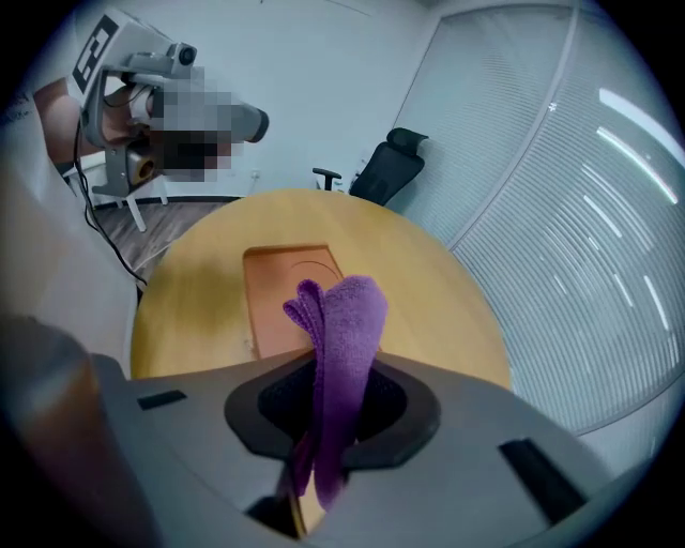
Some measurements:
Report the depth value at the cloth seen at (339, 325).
3.2 in
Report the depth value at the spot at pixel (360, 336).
3.2 in
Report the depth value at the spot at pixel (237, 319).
8.9 in
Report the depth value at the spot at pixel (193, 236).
11.3 in
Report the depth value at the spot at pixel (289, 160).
58.1 in
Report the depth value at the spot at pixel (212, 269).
10.3 in
